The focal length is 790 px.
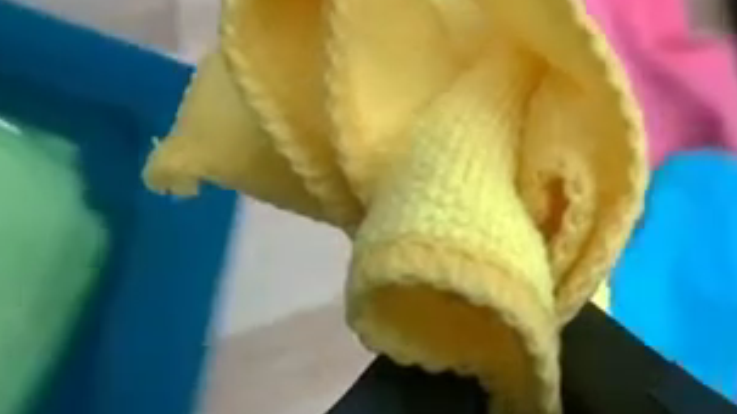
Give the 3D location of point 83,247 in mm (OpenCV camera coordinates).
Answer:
(-105, 15, 300)

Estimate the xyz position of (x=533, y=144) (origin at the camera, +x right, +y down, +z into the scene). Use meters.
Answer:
(0.019, -0.007, 0.091)

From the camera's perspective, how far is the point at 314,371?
0.410 metres

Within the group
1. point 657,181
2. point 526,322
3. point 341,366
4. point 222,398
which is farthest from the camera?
point 657,181

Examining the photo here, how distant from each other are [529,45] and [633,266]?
20.81 inches

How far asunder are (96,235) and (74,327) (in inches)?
1.38

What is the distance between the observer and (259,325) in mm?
387

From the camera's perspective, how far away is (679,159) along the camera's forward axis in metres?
0.605

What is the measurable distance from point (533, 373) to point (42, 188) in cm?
24.5

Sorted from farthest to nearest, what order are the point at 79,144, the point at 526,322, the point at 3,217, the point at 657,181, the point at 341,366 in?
1. the point at 657,181
2. the point at 341,366
3. the point at 79,144
4. the point at 3,217
5. the point at 526,322

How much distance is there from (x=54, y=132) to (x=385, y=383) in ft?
0.920

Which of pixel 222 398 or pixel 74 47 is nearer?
pixel 74 47

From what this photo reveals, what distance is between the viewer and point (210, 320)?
31.2cm

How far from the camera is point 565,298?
8.7 cm

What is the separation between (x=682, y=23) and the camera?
1.950 feet

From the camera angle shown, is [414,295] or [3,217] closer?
[414,295]

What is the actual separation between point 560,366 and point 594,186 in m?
0.023

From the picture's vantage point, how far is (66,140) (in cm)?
32.2

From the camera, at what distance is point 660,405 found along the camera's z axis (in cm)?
6.6

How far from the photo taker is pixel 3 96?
30.5 centimetres

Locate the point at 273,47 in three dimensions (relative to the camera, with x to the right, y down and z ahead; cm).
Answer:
(-1.1, -1.9, 9.5)

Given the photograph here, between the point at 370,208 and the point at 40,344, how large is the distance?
244 mm

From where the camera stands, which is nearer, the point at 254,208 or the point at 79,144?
the point at 79,144
